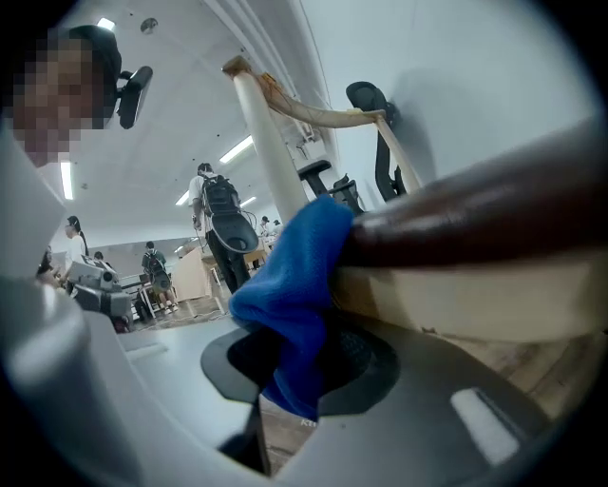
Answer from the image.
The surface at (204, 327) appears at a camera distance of 0.063 meters.
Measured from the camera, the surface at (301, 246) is 0.079 meters away.
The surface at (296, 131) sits 3.574 meters from the camera.
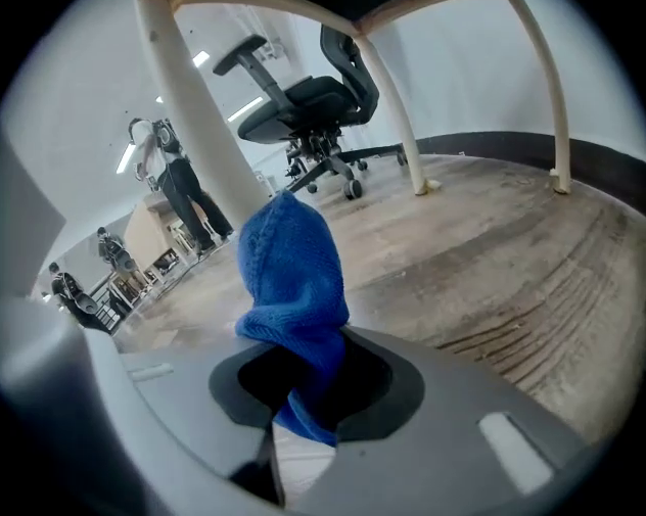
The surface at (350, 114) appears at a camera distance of 0.499 meters.
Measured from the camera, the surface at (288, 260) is 0.087 meters away.
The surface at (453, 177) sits 0.307 meters from the camera.
